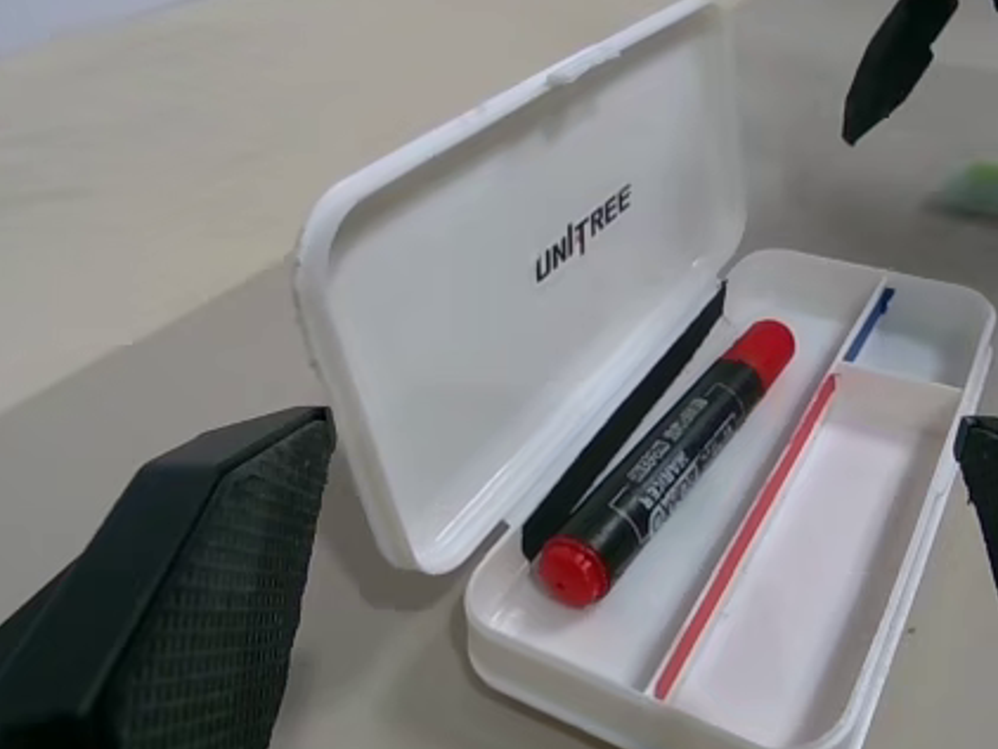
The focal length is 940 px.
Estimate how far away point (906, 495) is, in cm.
24.0
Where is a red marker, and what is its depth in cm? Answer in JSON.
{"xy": [675, 457], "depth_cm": 23.1}
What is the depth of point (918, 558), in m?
0.215
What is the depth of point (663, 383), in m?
0.270
